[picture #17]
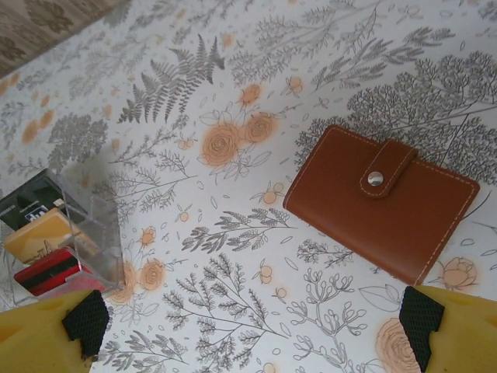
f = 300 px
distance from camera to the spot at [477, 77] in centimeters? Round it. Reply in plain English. Somewhere near 21 cm.
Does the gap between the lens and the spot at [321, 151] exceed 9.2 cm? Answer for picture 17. yes
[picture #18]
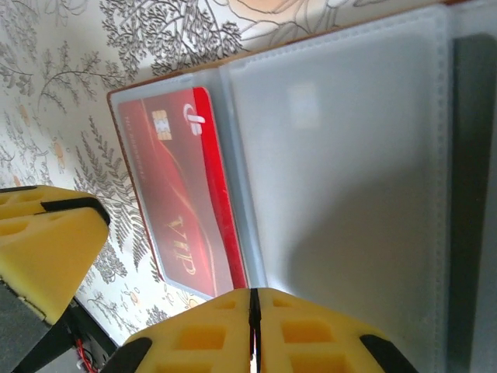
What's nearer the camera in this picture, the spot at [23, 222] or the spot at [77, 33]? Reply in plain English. Should be the spot at [23, 222].
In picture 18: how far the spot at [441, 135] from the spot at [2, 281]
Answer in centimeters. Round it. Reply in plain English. Looks like 13 cm.
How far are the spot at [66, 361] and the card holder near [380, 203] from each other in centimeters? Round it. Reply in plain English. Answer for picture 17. 18 cm
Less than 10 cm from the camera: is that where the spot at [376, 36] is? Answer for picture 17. no
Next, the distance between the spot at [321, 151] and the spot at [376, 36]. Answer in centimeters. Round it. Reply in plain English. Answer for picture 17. Somewhere around 12 cm.
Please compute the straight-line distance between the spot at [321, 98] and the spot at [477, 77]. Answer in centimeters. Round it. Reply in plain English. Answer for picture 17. I'd say 11 cm.
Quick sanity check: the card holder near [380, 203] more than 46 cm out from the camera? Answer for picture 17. no
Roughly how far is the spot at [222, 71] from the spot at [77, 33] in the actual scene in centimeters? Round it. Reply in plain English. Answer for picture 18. Roughly 11 cm.
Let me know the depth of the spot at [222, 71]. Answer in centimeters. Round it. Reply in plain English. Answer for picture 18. It's roughly 9 cm from the lens.
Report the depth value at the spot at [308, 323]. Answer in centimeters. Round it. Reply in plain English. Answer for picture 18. Looks like 7 cm.
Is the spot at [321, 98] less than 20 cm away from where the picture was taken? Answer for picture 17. no
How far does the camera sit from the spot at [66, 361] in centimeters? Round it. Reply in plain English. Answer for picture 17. Estimated at 7 cm.
